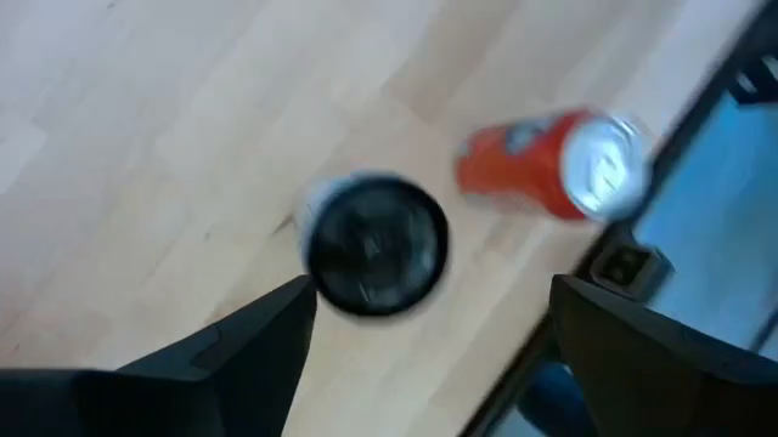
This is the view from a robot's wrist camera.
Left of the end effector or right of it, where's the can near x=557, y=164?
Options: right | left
right
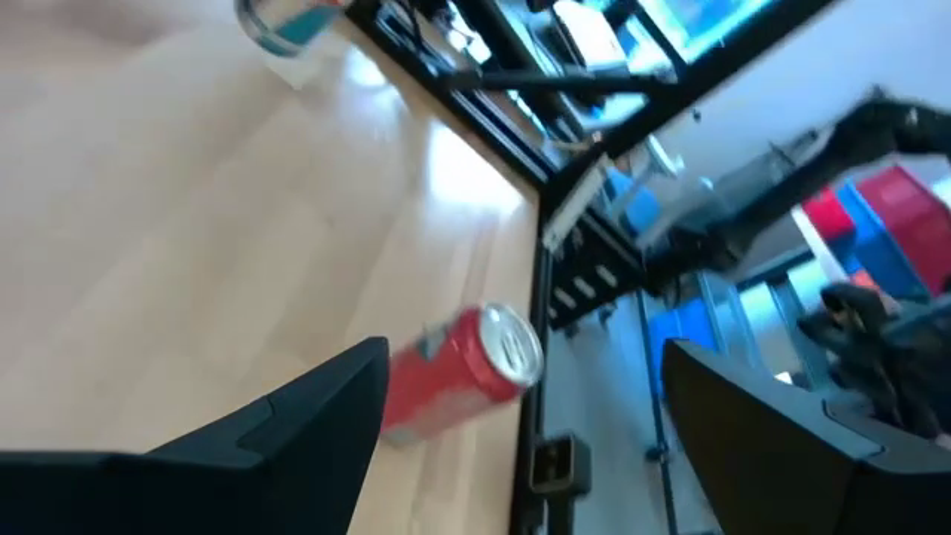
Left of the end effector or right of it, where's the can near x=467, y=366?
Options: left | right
left
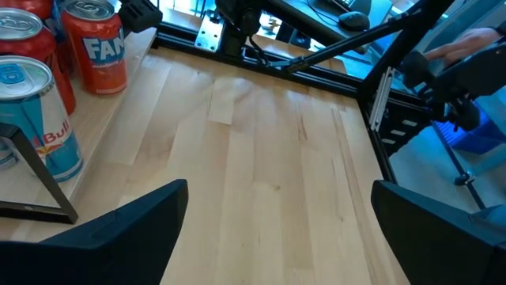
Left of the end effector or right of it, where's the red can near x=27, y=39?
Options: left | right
left
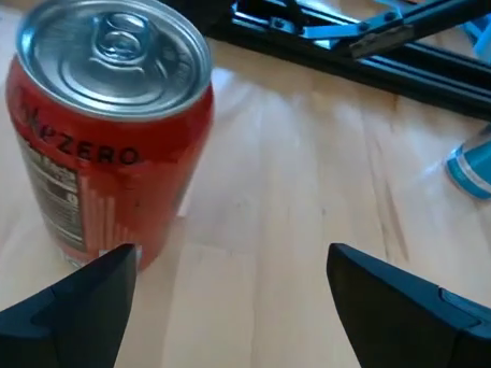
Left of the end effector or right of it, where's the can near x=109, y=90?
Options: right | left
left
